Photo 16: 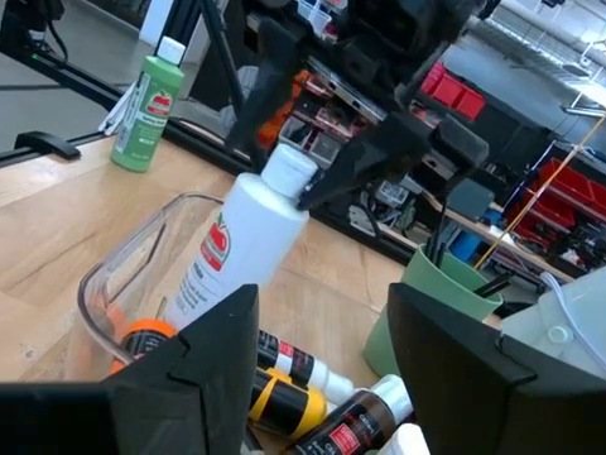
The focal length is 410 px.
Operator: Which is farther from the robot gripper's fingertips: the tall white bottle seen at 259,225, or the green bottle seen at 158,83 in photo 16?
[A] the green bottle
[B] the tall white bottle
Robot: [A]
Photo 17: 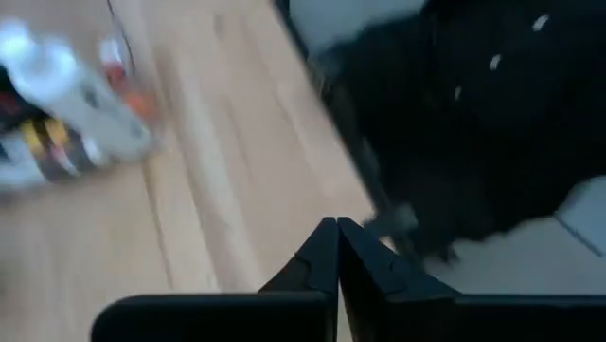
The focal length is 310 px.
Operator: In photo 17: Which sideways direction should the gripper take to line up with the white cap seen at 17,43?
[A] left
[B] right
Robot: [A]
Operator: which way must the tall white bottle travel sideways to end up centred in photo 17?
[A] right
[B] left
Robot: [A]
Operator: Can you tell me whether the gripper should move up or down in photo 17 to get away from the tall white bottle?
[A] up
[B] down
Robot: [B]
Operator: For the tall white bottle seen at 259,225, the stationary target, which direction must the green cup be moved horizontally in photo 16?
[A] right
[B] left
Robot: [B]
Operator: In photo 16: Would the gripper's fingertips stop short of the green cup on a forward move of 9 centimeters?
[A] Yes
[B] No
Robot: [A]
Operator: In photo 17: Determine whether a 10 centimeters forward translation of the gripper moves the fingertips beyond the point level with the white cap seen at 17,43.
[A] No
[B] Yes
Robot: [A]
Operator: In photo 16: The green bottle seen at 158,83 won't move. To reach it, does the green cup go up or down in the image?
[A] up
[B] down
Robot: [A]
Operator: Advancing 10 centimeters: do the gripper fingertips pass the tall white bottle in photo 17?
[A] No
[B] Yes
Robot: [A]
